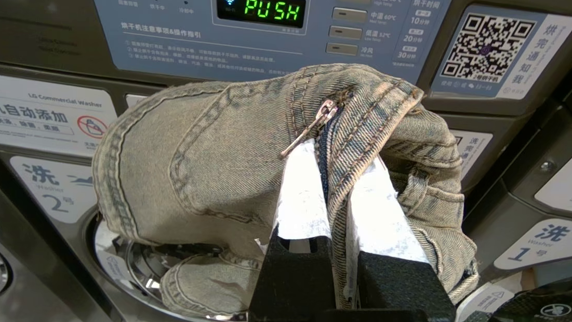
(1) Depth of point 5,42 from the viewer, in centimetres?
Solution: 30.9
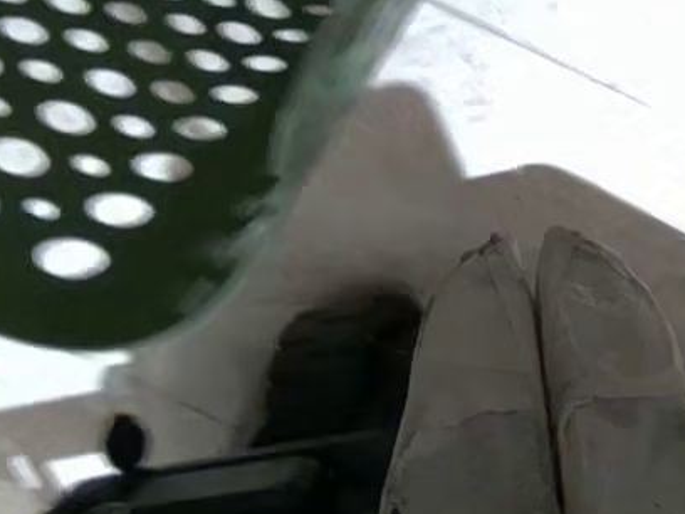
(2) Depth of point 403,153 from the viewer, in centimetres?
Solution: 60.2
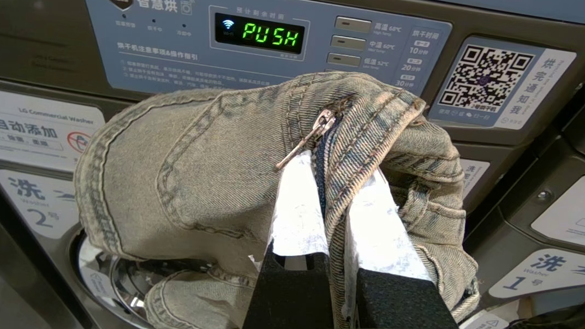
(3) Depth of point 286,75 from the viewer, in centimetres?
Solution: 30.0
